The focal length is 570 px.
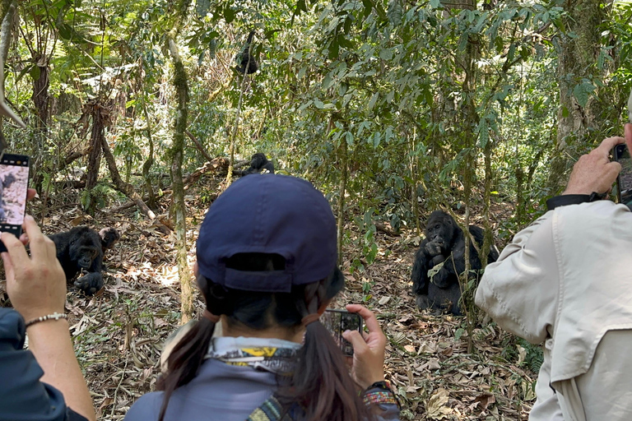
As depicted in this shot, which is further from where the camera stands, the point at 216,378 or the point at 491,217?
the point at 491,217

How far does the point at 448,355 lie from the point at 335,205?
2364 millimetres

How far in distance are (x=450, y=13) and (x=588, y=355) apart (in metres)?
3.48

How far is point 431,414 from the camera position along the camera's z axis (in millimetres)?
3912

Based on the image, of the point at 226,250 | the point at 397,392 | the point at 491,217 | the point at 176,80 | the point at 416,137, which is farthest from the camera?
the point at 491,217

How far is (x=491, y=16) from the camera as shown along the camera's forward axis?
3.72 metres

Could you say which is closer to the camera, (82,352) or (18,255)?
(18,255)

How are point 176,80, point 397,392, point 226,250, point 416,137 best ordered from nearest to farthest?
point 226,250 < point 176,80 < point 397,392 < point 416,137

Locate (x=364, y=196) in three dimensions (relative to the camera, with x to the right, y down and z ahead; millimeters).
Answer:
(532, -159, 6309)

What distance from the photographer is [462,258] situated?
6.40m

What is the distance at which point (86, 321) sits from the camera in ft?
17.8

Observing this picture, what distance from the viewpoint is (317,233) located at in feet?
3.89

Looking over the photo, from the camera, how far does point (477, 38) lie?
4.18m

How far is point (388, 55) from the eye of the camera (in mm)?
4113

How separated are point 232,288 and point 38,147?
681 centimetres

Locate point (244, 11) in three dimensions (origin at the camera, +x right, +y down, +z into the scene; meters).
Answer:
(-0.54, -1.50, 4.30)

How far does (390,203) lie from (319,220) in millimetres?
6965

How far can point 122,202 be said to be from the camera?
925 cm

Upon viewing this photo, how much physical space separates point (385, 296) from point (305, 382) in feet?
18.2

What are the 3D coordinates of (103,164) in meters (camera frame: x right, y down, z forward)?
(-4.10, -0.90, 11.01)

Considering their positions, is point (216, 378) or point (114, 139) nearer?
point (216, 378)

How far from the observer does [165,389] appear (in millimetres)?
1184

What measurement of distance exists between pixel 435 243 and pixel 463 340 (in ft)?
4.91
